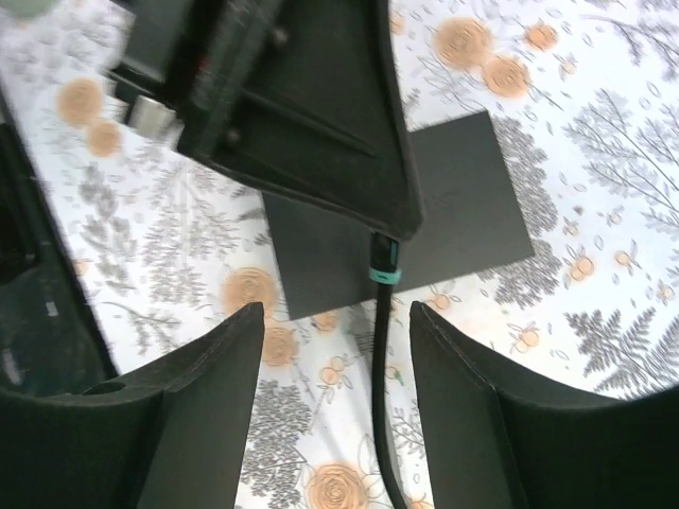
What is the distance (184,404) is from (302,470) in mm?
237

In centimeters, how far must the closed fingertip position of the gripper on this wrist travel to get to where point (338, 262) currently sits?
11.9

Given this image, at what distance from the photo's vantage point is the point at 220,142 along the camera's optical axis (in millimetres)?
116

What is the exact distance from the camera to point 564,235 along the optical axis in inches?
10.86

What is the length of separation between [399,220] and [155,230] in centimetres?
23.1

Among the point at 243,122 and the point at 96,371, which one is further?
the point at 96,371

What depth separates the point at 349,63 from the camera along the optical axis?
11.7cm

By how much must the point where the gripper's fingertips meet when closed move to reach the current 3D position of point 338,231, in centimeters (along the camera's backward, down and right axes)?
(-12.1, -3.7, 0.1)

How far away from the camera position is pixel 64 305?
0.318 meters

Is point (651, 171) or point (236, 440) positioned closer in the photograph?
point (236, 440)

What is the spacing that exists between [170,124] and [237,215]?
0.212 meters

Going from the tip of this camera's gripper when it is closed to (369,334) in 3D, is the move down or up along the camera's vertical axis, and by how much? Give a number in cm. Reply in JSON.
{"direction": "down", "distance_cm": 3.2}

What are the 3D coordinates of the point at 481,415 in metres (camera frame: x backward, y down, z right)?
(-0.073, 0.028, 0.025)

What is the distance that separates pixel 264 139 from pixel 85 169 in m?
0.272

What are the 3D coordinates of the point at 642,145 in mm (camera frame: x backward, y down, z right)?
(-276, -76, 203)

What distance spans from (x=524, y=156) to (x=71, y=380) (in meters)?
0.367

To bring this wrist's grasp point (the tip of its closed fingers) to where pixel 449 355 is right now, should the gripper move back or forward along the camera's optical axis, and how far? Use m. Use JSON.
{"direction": "back", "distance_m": 0.054}

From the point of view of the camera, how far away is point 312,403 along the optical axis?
0.933 ft

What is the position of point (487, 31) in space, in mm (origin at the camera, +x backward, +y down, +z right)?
(-299, -165, 107)

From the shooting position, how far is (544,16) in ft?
0.967

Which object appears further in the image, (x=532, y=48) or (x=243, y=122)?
(x=532, y=48)

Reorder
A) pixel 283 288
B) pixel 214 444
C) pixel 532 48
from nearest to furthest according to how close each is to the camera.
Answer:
pixel 214 444
pixel 283 288
pixel 532 48

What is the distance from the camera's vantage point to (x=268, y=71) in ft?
0.377

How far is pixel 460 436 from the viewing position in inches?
3.35

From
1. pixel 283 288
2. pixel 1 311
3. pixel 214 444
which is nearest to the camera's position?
pixel 214 444

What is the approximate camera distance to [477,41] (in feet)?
0.980

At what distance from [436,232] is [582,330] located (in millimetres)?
115
